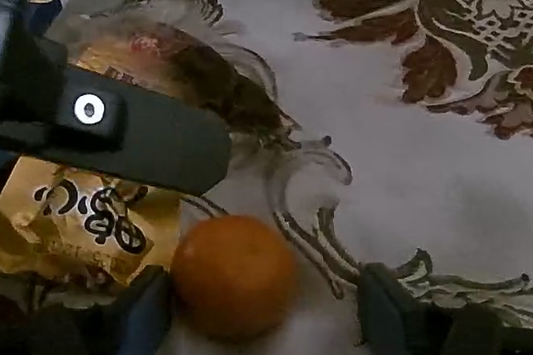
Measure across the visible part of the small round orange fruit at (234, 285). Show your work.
Real size ≈ 3.5 cm
Edge pixels: (234, 215), (234, 343)
Apparent size = 343 - 215 = 128 px
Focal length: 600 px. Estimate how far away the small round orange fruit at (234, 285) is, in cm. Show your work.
Depth = focal length × real size / apparent size = 600 × 3.5 / 128 = 16.4 cm
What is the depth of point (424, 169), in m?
0.19
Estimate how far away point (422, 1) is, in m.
0.25
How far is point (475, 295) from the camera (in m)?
0.15
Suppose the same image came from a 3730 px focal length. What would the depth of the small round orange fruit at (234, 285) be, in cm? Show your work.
Depth = focal length × real size / apparent size = 3730 × 3.5 / 128 = 102.0 cm
